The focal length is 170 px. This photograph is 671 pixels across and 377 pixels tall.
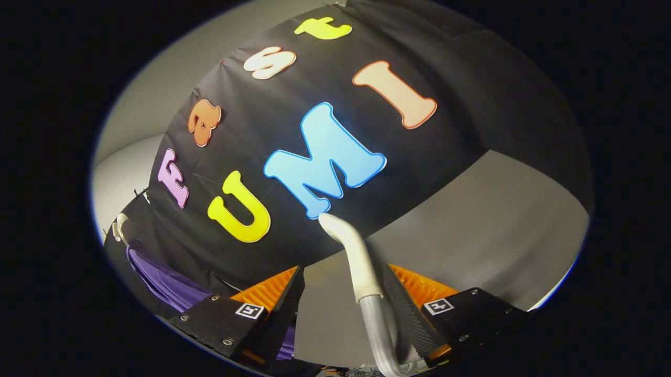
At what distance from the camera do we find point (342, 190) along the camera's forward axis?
22.94 inches

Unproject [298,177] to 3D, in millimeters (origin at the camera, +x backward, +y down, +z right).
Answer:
(-579, -72, -150)

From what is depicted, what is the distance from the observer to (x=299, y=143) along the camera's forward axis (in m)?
0.540

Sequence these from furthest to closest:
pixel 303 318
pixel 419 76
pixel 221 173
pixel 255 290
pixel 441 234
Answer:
pixel 221 173 > pixel 419 76 > pixel 303 318 > pixel 441 234 > pixel 255 290

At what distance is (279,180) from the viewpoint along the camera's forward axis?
589 millimetres

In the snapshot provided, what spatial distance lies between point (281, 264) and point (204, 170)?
61.7cm

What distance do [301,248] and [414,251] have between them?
21.79 inches

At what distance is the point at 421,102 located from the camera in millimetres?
454

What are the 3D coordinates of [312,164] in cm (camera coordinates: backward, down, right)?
(-56.0, -11.7, -9.5)

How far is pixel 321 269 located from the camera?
0.354 m

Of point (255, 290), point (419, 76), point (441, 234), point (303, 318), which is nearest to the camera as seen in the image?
point (255, 290)

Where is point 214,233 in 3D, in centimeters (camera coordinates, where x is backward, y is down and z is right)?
(-68.0, 22.2, -64.6)

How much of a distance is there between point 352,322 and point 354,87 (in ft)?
2.249

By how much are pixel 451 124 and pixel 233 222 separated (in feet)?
3.259

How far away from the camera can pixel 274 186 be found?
1.958 feet

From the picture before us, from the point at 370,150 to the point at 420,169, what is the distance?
188mm

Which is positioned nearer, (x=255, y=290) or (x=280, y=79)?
(x=255, y=290)

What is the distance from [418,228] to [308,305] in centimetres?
28.0

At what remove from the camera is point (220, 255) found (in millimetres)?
717

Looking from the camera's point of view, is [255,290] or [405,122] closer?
[255,290]

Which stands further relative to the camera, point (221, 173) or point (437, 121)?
point (221, 173)

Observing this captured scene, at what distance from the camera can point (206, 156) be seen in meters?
0.570

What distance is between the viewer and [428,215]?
10.23 inches
